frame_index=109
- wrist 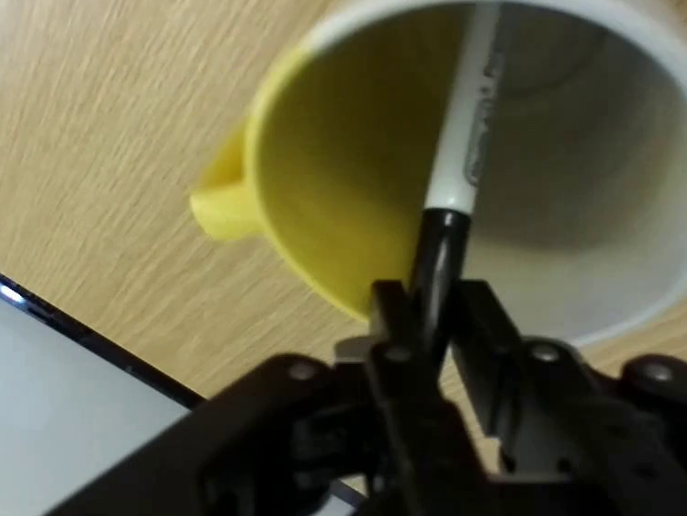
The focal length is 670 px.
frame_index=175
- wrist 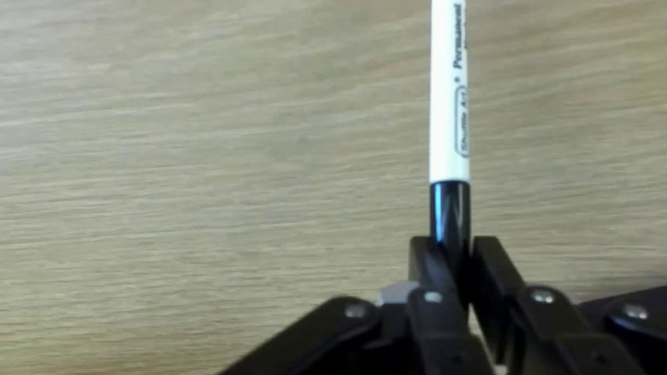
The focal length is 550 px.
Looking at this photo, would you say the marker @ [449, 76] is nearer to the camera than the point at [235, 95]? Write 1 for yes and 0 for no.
1
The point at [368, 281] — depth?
22.7 centimetres
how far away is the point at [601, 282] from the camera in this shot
21.0 centimetres
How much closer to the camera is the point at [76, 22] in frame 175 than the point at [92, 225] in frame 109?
10.1 centimetres
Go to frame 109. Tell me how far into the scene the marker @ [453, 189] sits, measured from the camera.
15.9 centimetres
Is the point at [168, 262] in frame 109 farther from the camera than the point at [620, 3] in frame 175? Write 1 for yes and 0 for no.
1
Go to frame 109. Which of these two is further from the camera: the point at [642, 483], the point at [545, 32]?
the point at [545, 32]
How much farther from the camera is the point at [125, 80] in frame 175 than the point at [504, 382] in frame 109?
9.7 centimetres
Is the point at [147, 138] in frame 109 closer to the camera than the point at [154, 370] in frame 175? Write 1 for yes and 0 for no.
0
